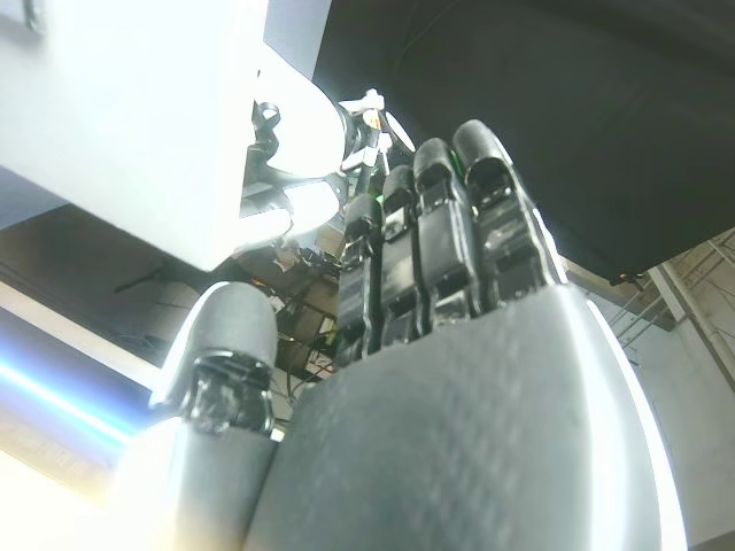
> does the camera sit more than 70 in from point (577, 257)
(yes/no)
no
